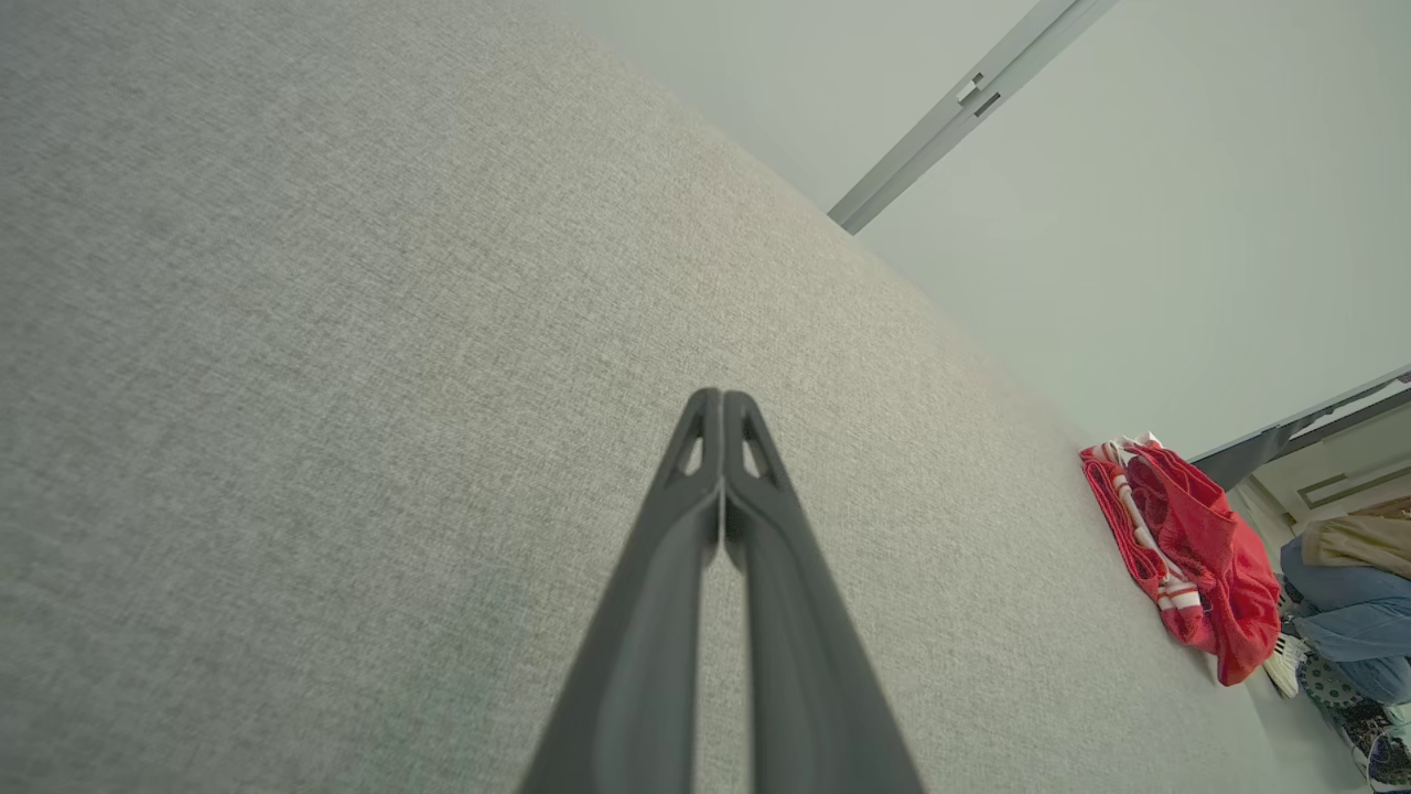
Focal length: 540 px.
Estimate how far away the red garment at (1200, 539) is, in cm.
38.2
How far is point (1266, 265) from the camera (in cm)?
72.7
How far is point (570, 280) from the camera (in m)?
0.207
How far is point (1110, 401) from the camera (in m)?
0.946
